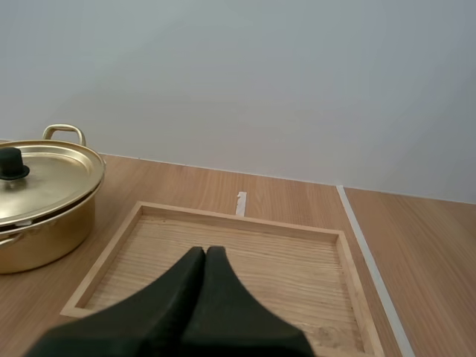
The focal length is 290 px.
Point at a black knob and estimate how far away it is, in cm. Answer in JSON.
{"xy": [12, 167], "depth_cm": 28.2}
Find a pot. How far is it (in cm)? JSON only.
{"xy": [52, 178], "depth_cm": 30.1}
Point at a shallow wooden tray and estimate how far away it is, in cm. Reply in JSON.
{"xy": [296, 268], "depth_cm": 31.7}
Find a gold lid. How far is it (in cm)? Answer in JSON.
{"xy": [67, 170], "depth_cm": 32.2}
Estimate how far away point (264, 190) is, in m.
0.463
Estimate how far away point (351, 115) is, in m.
0.434
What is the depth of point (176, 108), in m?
0.451
